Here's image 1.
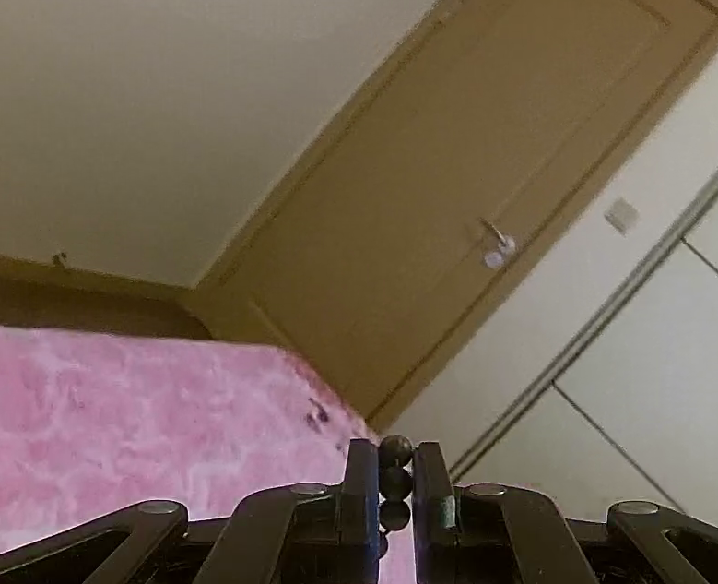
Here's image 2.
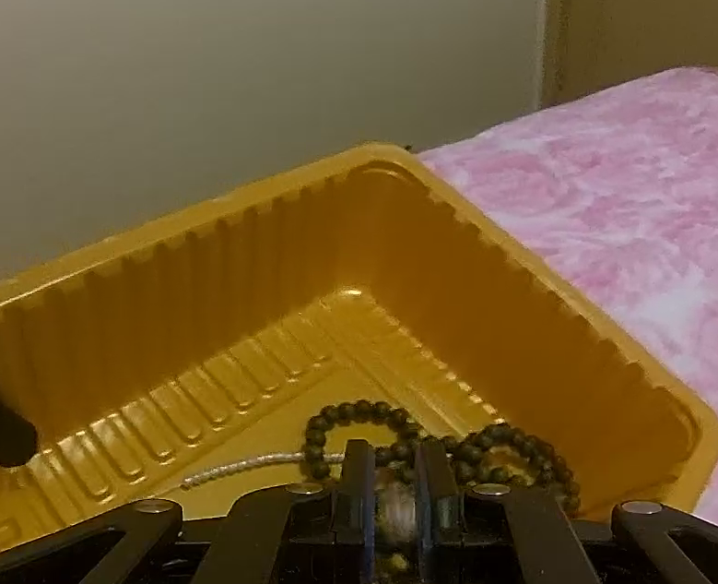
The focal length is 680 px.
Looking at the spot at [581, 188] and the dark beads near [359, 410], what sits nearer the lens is the dark beads near [359, 410].
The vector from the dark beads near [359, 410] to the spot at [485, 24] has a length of 2.02 m.
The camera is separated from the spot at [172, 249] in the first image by 2.42 m.
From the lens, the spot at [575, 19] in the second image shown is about 2.19 m away.
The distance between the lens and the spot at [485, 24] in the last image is 2.05 m.
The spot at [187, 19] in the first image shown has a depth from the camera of 1.72 m.
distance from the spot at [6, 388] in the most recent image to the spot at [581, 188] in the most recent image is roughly 0.51 m
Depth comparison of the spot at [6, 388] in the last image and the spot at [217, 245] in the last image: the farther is the spot at [217, 245] in the last image.
